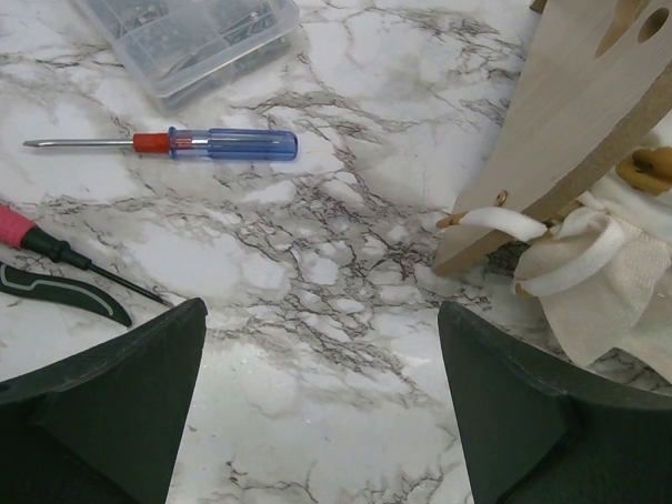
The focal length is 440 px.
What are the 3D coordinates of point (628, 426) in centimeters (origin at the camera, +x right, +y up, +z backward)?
(3.5, -2.1, -5.1)

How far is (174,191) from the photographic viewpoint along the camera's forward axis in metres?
0.328

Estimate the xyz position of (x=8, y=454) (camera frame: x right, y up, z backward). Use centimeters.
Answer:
(-4.6, -2.9, -6.1)

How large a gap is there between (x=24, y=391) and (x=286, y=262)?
10.03 inches

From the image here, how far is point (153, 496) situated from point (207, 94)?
0.318 meters

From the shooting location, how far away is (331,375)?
1.015 ft

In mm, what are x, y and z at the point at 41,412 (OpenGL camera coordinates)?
(-46, -25, -68)

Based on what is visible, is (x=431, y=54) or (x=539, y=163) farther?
(x=431, y=54)

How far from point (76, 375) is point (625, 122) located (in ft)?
0.659

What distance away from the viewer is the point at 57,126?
32.7cm

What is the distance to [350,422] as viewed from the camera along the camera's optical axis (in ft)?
0.993

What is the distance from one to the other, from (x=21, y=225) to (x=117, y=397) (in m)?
0.257

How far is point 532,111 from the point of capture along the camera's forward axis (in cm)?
28.3

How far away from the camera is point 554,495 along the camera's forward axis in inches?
2.79

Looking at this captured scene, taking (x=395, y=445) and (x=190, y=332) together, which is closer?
(x=190, y=332)

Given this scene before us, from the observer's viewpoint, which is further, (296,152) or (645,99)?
(296,152)

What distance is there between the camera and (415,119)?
0.384m

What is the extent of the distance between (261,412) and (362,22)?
0.350 meters

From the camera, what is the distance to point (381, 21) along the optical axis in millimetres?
409

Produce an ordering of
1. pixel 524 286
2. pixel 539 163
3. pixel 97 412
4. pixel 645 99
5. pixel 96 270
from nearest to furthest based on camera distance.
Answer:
pixel 97 412, pixel 645 99, pixel 539 163, pixel 524 286, pixel 96 270

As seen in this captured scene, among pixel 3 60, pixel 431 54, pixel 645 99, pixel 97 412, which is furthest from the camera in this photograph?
pixel 431 54

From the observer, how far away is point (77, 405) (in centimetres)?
7.7

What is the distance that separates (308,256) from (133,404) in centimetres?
23.8
